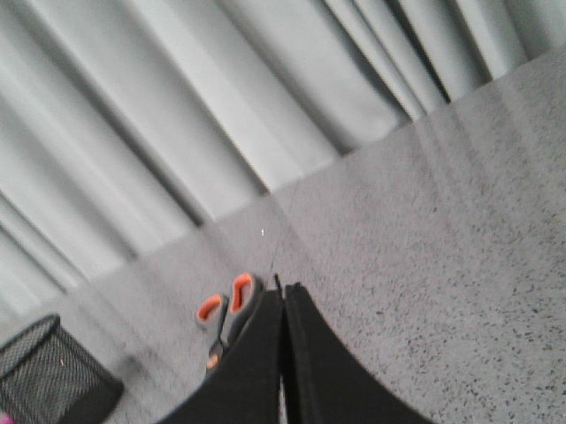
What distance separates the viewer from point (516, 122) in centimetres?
42.6

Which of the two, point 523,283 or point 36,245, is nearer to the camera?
point 523,283

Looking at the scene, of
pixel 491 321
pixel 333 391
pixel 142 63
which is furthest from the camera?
pixel 142 63

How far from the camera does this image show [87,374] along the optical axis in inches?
15.56

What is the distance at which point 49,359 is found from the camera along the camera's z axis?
0.369m

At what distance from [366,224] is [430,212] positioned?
0.068 meters

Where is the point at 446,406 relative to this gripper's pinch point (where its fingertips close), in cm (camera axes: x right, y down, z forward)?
(8.1, 7.3, 10.6)

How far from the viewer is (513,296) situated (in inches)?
10.10

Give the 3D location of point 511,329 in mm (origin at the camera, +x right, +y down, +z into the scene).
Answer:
(123, 69, 239)

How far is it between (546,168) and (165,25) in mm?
494

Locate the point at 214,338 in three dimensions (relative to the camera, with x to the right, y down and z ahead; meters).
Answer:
(-0.065, 0.123, 0.392)

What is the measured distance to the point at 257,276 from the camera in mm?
472

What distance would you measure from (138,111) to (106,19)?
0.132 m

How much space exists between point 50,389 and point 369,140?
1.647 feet

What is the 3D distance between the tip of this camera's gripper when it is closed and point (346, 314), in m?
0.222

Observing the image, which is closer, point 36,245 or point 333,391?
point 333,391

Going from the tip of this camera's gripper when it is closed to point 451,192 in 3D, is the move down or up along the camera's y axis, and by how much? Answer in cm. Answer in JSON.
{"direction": "up", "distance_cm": 4.1}

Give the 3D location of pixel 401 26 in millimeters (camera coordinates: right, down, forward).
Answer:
(151, -229, 568)

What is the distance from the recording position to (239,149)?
0.677m

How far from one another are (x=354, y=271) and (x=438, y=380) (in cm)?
13.9

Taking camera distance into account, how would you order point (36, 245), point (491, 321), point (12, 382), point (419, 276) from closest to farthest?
1. point (491, 321)
2. point (419, 276)
3. point (12, 382)
4. point (36, 245)

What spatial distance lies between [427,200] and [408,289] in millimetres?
114

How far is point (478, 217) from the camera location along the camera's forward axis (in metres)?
0.336

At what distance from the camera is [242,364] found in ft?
0.253

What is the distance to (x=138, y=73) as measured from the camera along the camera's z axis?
2.113 ft

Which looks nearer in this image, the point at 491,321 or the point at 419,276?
the point at 491,321

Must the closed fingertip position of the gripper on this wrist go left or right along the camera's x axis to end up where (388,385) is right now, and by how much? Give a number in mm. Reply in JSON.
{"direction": "right", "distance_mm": 59}
